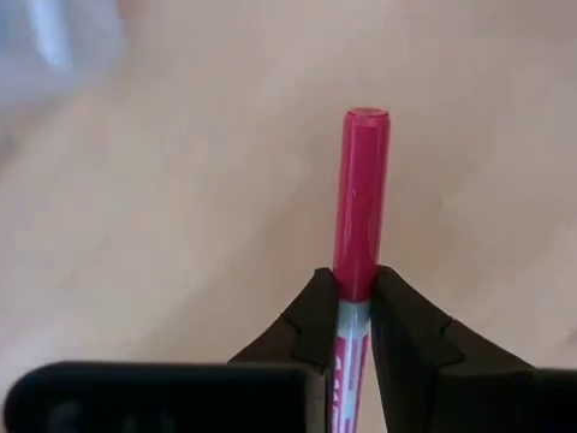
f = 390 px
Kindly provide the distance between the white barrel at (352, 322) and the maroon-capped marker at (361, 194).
1.2 inches
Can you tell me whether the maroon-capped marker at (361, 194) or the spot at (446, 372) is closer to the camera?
the spot at (446, 372)
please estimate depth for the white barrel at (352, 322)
3.7 inches
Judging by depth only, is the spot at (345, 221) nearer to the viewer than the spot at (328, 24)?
yes
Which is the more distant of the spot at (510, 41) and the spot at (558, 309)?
the spot at (558, 309)
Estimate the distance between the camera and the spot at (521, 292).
6.9 inches
